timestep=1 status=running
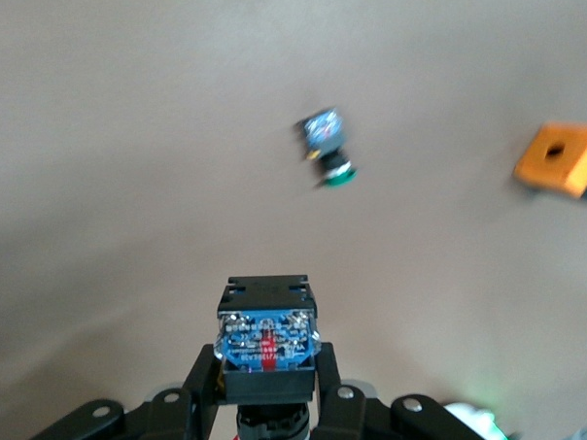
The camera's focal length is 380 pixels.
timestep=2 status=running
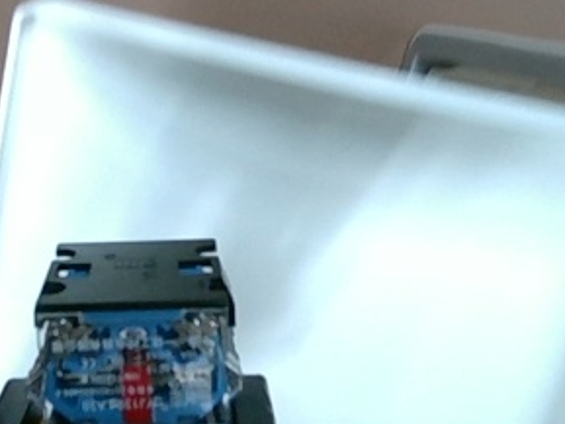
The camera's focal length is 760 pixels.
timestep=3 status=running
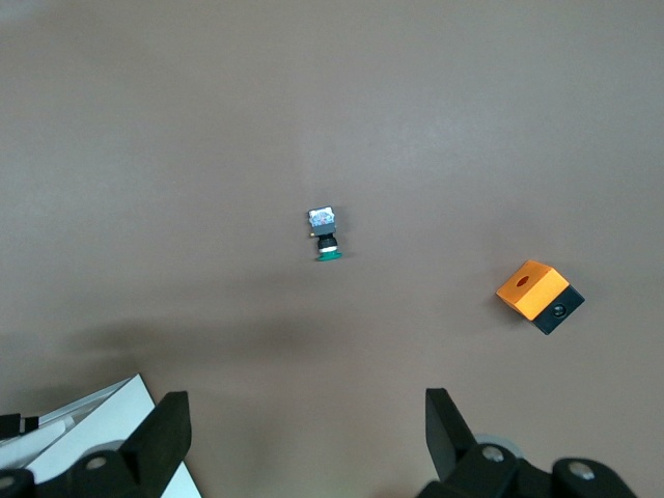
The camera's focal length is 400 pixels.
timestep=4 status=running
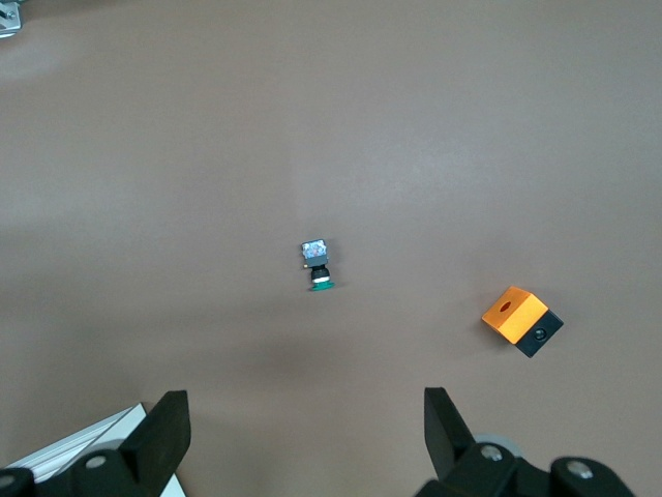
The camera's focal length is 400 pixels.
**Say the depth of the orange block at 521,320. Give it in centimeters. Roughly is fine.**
~57 centimeters

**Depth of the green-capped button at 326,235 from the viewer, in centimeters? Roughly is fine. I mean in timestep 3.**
~60 centimeters

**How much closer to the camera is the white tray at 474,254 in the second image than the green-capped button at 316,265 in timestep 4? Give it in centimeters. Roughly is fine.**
38 centimeters

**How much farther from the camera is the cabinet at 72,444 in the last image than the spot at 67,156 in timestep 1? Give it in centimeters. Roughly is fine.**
24 centimeters

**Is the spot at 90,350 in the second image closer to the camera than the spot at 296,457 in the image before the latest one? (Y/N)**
Y

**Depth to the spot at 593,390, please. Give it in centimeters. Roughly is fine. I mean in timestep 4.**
~65 centimeters

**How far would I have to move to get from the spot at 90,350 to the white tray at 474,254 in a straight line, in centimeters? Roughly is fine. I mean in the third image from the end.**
~15 centimeters

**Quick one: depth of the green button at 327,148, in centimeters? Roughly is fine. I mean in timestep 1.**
~39 centimeters

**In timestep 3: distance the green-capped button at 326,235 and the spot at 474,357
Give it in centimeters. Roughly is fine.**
~30 centimeters

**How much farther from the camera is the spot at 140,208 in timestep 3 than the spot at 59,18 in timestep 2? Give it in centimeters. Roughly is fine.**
44 centimeters

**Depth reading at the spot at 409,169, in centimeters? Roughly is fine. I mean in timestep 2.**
~24 centimeters

